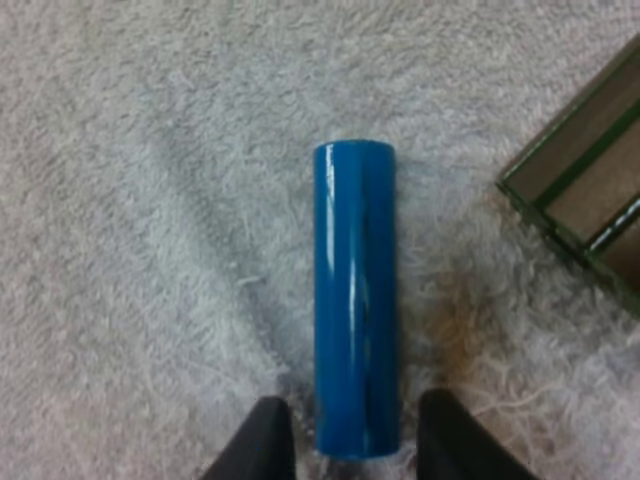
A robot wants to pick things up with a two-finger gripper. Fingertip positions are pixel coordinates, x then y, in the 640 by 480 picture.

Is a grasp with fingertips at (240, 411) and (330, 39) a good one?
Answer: No

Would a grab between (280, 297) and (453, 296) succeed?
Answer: Yes

